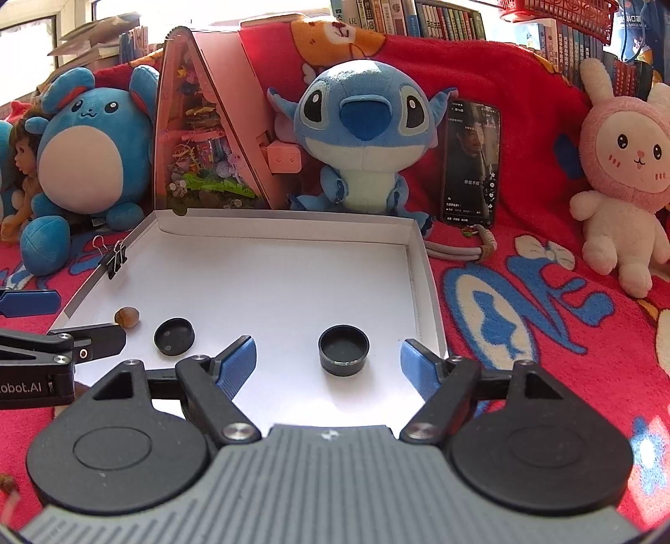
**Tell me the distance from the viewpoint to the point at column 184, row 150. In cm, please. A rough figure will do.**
I'd say 33cm.

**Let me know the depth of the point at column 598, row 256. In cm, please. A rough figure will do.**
Roughly 28cm.

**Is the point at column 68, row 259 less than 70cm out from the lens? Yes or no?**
yes

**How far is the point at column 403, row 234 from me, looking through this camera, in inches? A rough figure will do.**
It's 12in away.

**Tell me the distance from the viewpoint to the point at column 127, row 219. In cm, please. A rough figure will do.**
That's 35cm.

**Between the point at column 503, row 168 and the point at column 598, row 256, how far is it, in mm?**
They're about 170mm apart.

